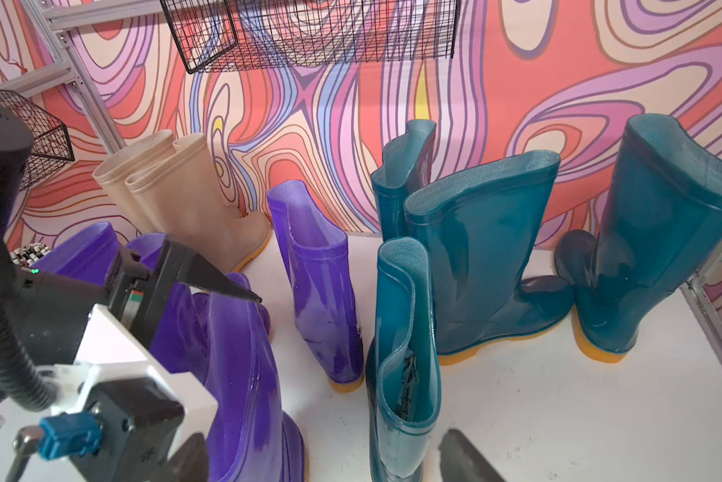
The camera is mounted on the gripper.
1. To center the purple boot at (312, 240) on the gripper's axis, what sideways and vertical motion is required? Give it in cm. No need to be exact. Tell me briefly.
Move 2 centimetres to the left and 5 centimetres down.
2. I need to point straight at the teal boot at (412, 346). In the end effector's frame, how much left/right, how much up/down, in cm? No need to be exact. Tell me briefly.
Go 6 centimetres to the right and 8 centimetres down.
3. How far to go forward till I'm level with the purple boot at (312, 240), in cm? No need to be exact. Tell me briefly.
About 25 centimetres.
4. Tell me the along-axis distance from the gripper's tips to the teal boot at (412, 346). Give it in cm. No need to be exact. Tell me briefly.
It's 14 centimetres.
